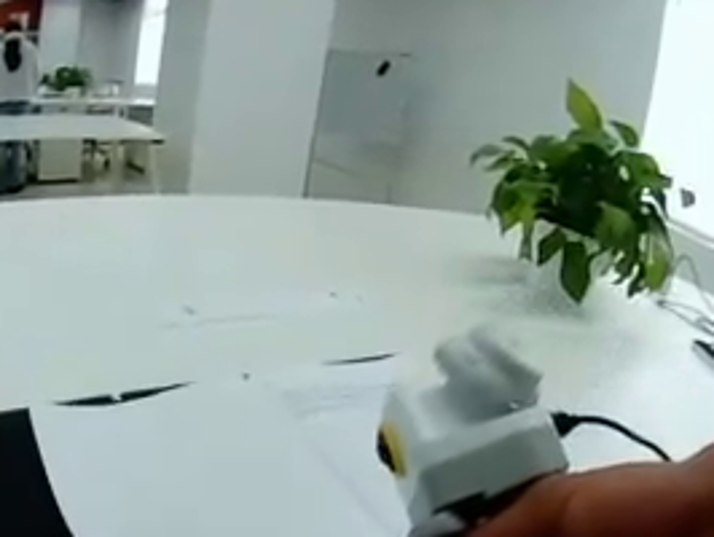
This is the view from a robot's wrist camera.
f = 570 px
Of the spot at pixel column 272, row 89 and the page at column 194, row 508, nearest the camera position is the page at column 194, row 508.
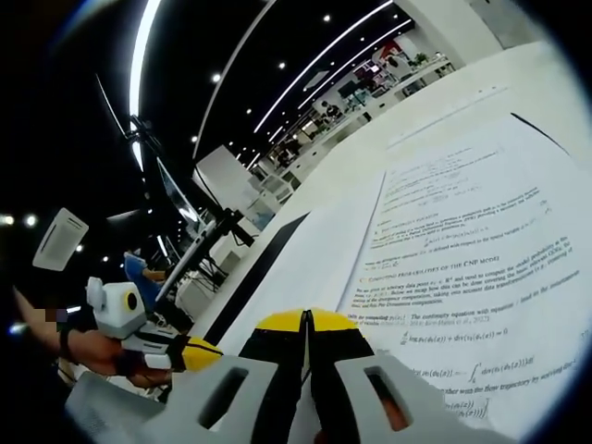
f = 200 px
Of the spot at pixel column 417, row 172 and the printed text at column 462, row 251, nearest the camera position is the printed text at column 462, row 251.
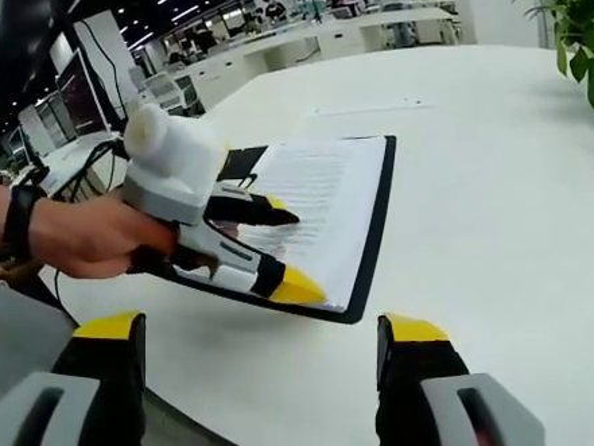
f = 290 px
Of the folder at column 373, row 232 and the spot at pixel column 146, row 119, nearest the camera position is the spot at pixel column 146, row 119.
